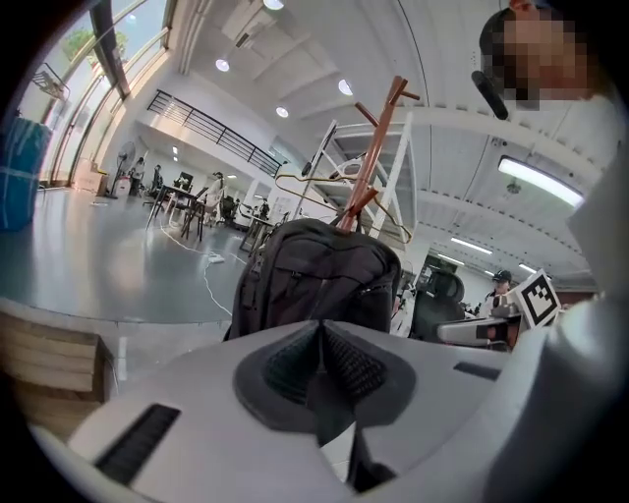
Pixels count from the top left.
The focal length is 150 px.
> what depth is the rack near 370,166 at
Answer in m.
Around 0.335 metres.
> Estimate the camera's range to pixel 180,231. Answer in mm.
Its depth is about 2168 millimetres.
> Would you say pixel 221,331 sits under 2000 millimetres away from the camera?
Yep.
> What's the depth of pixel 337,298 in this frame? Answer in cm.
That's 23.1 centimetres.
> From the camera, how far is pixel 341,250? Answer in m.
0.265 metres or so.
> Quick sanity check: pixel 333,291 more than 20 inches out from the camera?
Nope.
